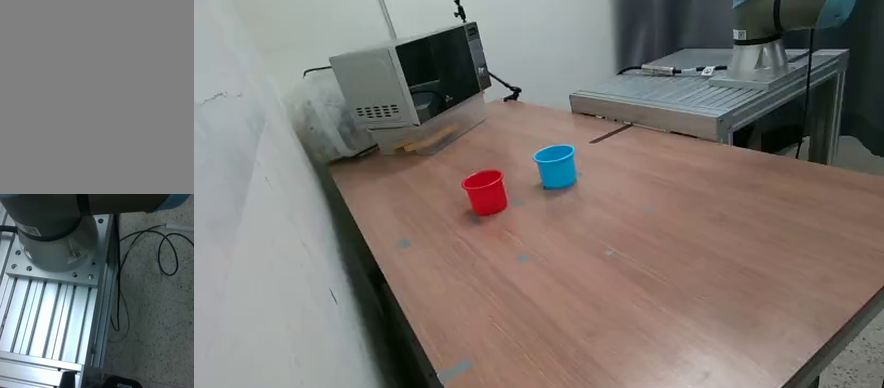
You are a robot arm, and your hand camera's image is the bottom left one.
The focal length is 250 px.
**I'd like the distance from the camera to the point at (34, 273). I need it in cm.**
46.9 cm.

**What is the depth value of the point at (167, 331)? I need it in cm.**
121.0 cm.

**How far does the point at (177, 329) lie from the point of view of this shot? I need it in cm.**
120.9 cm.

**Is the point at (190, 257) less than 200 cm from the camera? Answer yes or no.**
Yes.

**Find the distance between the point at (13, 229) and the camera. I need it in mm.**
495 mm.

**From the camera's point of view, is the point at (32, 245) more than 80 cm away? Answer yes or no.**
No.

